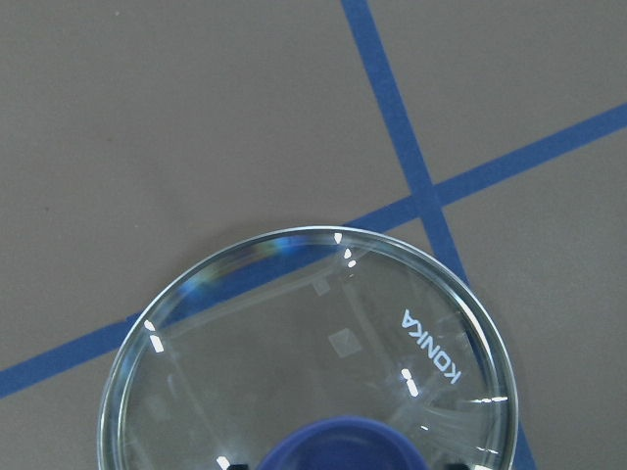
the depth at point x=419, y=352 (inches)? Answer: 7.7 inches
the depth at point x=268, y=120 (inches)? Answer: 7.1 inches
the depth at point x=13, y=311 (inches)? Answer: 6.9 inches
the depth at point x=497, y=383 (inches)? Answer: 8.0 inches
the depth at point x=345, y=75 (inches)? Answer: 7.2 inches
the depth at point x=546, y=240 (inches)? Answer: 8.0 inches
